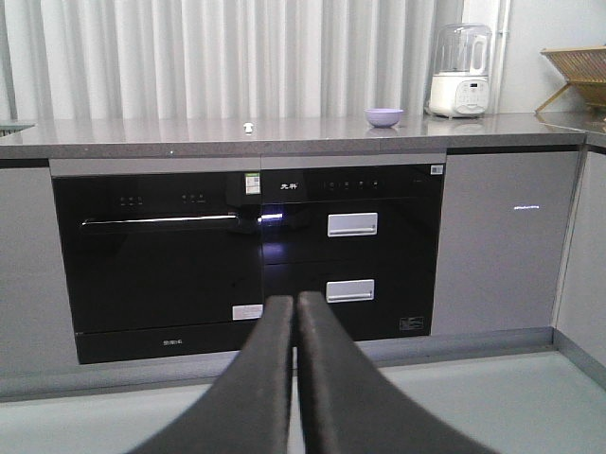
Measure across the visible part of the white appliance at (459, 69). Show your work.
True span ~ 21.1 cm
Endpoints: (434, 68), (487, 72)
Span in the image = sqrt((487 - 434)**2 + (72 - 68)**2) = 53 px
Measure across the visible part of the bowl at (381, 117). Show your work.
True span ~ 11.0 cm
Endpoints: (366, 117), (400, 117)
Span in the image = 400 - 366 = 34 px
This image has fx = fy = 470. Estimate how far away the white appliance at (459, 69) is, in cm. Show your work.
Distance from the camera = focal length * true span / span in the image = 470 * 21.1 / 53 = 187.1 cm
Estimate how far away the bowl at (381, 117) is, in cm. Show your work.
Distance from the camera = focal length * true span / span in the image = 470 * 11.0 / 34 = 152.1 cm
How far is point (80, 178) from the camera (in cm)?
131.4
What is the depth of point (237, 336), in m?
1.562
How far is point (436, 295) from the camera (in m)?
1.618
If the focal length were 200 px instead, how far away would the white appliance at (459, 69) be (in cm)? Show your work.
Distance from the camera = focal length * true span / span in the image = 200 * 21.1 / 53 = 79.6 cm
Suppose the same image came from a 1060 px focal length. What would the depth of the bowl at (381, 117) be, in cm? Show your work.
Distance from the camera = focal length * true span / span in the image = 1060 * 11.0 / 34 = 342.9 cm
